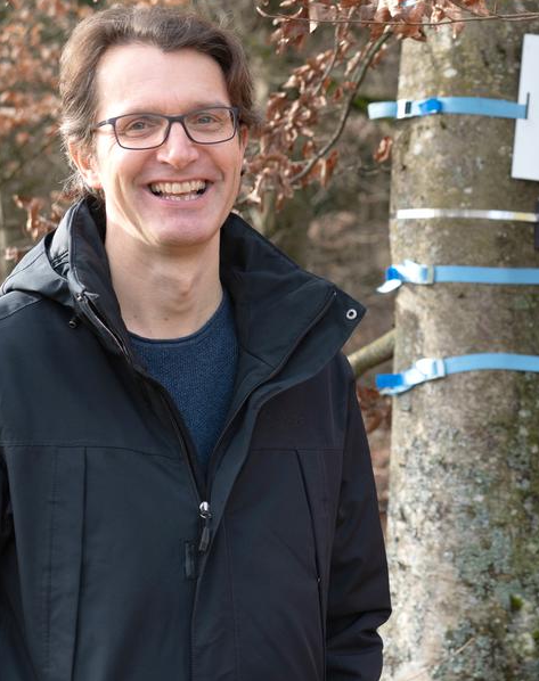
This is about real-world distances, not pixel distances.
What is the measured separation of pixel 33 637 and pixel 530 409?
6.77 feet

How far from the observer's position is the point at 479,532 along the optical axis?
371 centimetres

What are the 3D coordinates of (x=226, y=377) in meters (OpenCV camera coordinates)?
(-0.09, 0.08, 2.49)

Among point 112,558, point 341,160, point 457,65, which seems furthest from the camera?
point 341,160

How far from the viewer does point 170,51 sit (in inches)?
95.5

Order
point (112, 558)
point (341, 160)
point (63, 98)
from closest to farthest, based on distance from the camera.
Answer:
point (112, 558) → point (63, 98) → point (341, 160)

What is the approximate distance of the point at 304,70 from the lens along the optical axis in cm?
454

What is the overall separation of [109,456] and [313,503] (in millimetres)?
463

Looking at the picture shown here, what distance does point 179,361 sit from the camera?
96.6 inches

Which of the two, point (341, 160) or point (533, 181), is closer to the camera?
point (533, 181)

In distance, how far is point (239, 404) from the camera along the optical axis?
7.63 feet

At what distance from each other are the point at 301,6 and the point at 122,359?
1.88 metres

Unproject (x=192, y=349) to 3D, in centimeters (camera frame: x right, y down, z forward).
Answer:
(-16, 2, 248)

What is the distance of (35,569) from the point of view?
84.1 inches

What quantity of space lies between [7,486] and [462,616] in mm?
1962

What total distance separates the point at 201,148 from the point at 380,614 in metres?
1.10

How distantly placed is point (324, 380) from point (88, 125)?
72 centimetres

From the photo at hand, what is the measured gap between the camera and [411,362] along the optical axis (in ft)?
12.6

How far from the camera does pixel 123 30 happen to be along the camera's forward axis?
2451 millimetres

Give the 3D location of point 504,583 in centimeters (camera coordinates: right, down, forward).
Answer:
(72, 75, 371)

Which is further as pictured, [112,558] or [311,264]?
[311,264]

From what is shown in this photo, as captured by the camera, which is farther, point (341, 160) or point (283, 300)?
point (341, 160)

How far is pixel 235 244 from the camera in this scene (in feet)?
9.17
